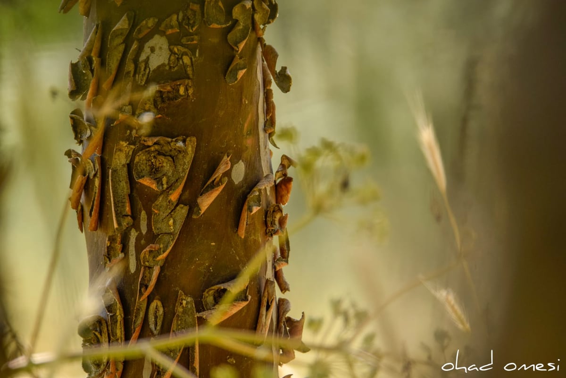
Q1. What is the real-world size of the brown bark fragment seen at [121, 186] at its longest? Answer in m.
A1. ~0.056 metres.

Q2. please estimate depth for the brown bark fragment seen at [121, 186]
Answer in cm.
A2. ~47.8 centimetres.

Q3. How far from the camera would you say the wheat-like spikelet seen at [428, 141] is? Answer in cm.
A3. ~53.8 centimetres.

